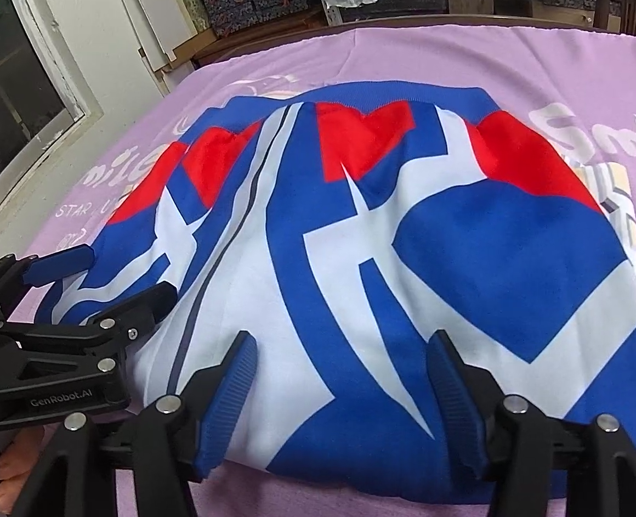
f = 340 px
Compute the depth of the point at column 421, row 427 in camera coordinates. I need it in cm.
Approximately 9.8 centimeters.

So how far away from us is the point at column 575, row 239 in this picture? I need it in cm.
Approximately 10.9 centimeters.

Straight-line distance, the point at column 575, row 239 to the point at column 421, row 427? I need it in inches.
Approximately 3.8 inches.

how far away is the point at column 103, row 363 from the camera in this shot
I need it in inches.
Approximately 4.1 inches.

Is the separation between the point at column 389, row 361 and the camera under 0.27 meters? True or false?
True.

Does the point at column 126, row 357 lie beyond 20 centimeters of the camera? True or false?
False.

